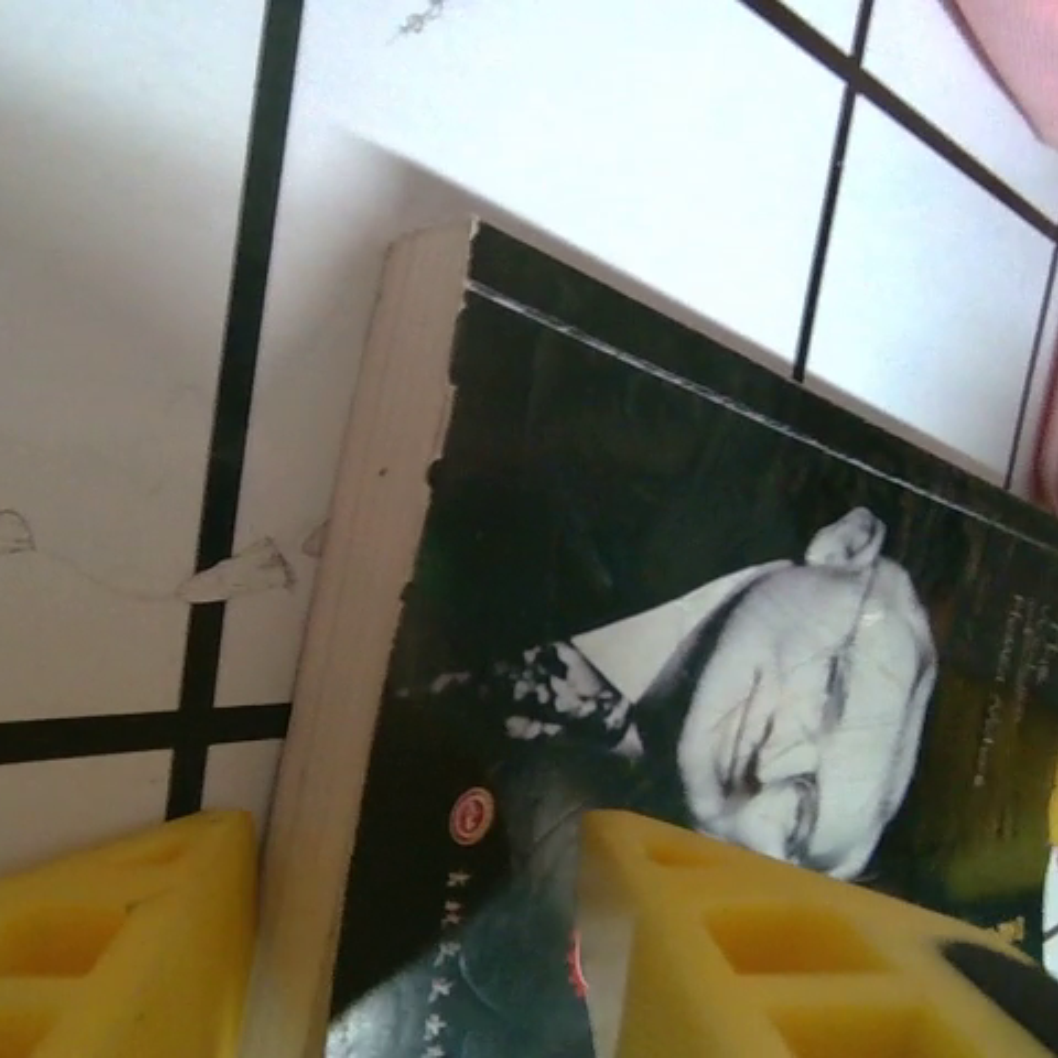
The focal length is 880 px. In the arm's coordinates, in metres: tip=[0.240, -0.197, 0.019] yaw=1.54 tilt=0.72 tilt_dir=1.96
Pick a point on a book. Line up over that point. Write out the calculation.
Book: at (633, 574)
Where the gripper would land: (414, 851)
Offset right in the picture ≈ 0.027 m
Offset up in the picture ≈ 0.028 m
Picture right, in the arm's axes = (cos(yaw), sin(yaw)) = (cos(1.54), sin(1.54)) = (0.031, 1.000)
Picture up, in the arm's axes = (-sin(yaw), cos(yaw)) = (-1.000, 0.031)
Move = offset right × picture right + offset up × picture up = 0.027 × (0.031, 1.000) + 0.028 × (-1.000, 0.031) = (-0.027, 0.028) m
Target = tip + move = (0.240, -0.197) + (-0.027, 0.028) = (0.213, -0.169) m
Length of the move = √((-0.027)² + 0.028²) = 0.039 m
Already lined up (within 0.02 m)? 0.039 ≥ 0.02, so no
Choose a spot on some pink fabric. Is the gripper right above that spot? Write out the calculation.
Pink fabric: at (1045, 45)
Where the gripper would land: (414, 851)
Offset right in the picture ≈ 0.144 m
Offset up in the picture ≈ 0.108 m
Picture right, in the arm's axes = (cos(yaw), sin(yaw)) = (cos(1.54), sin(1.54)) = (0.031, 1.000)
Picture up, in the arm's axes = (-sin(yaw), cos(yaw)) = (-1.000, 0.031)
Move = offset right × picture right + offset up × picture up = 0.144 × (0.031, 1.000) + 0.108 × (-1.000, 0.031) = (-0.104, 0.147) m
Target = tip + move = (0.240, -0.197) + (-0.104, 0.147) = (0.136, -0.050) m
Length of the move = √((-0.104)² + 0.147²) = 0.180 m
Lined up (within 0.02 m)? 0.180 ≥ 0.02, so no
